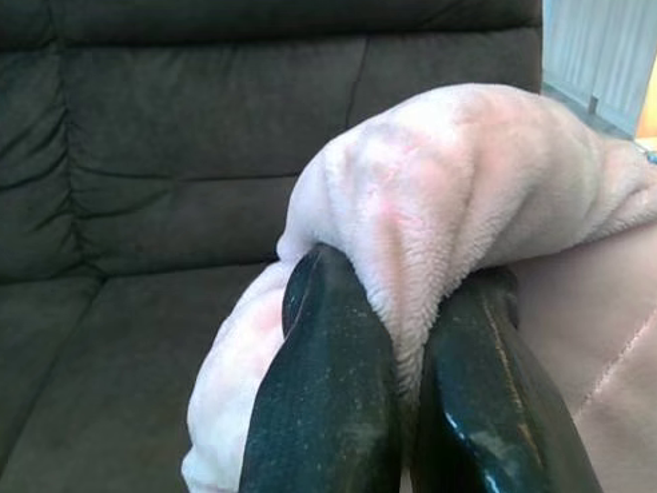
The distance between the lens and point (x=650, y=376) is 101 mm.
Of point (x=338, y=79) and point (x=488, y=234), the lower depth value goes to point (x=488, y=234).
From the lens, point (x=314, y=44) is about 757 mm away.
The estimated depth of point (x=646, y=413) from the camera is 100 mm.
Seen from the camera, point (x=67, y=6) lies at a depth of 713 mm.
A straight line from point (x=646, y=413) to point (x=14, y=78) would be 853 mm long.
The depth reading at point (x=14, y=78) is 747 mm.
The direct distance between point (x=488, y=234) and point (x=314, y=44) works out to 743 mm.
